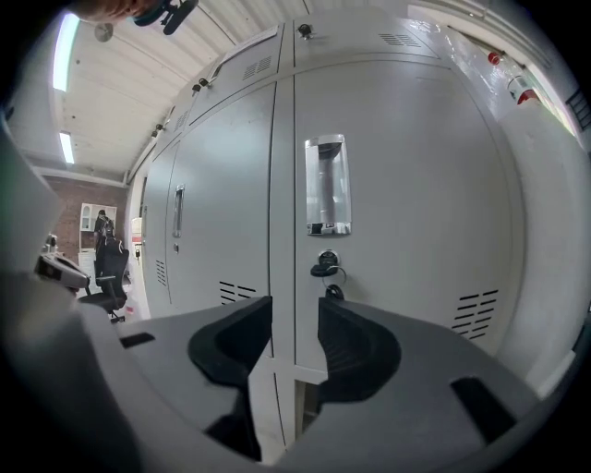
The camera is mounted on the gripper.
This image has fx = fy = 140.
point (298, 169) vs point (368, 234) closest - Point (368, 234).
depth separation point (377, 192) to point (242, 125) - 7 cm.
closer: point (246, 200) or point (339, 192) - Point (339, 192).
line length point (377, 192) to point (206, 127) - 33 cm.
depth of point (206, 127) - 22 cm.
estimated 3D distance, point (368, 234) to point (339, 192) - 5 cm.
